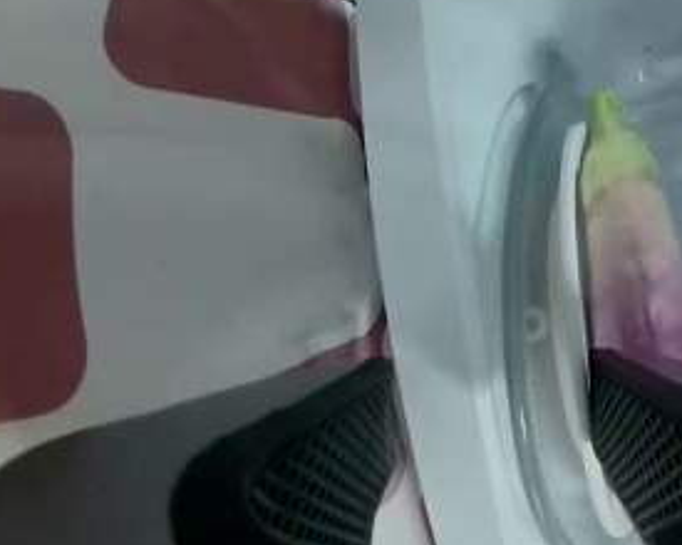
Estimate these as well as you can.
Prompt: How much is the distance from the eggplant at pixel (638, 258) to the point at (348, 48)? A rough figure will do.
Response: about 5 in

Prompt: How much is the distance from the point at (442, 442) to the point at (636, 308)? A rough figure will do.
Response: about 3 in

Prompt: How much is the distance from the point at (598, 157) to the point at (512, 380)? A rough figure will do.
Response: about 3 in

Prompt: Let me know the depth of the eggplant at pixel (638, 258). A rough figure will do.
Response: about 4 in

